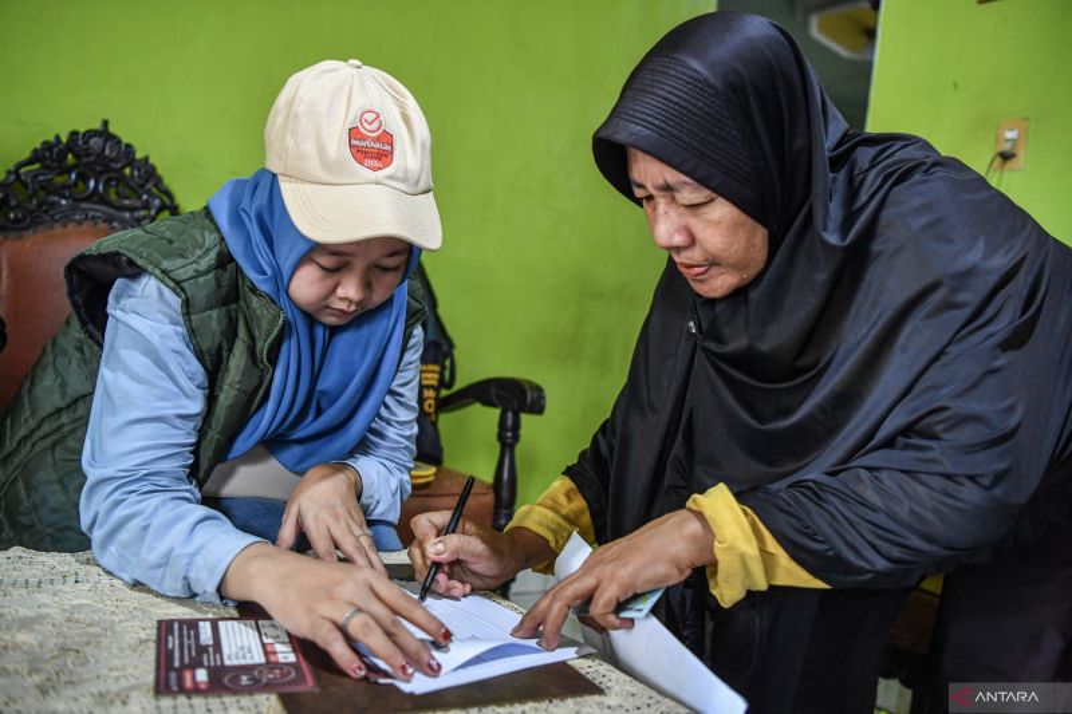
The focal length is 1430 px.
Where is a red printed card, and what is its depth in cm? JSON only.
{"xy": [229, 658], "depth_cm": 124.0}
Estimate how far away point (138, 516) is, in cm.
143.5
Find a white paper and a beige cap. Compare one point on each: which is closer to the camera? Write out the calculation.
White paper: at (479, 646), depth ≈ 131.3 cm
Beige cap: at (353, 156), depth ≈ 158.4 cm
Depths: 131.3 < 158.4
Answer: white paper
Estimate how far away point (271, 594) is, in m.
1.33
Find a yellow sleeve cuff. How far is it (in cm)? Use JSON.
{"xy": [744, 549], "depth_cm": 137.4}
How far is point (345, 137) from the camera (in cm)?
157.9
